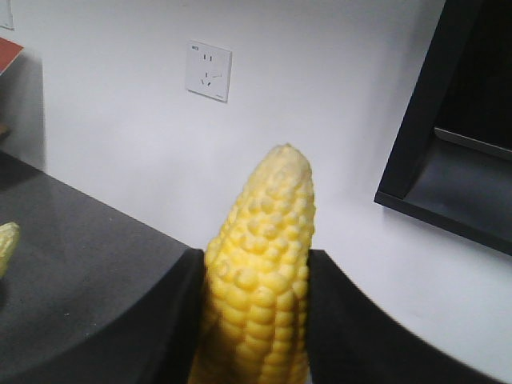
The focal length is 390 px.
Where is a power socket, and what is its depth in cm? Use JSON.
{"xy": [209, 63], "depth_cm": 69.1}
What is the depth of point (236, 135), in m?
0.725
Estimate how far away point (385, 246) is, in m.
0.667
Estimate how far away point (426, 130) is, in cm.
48.9
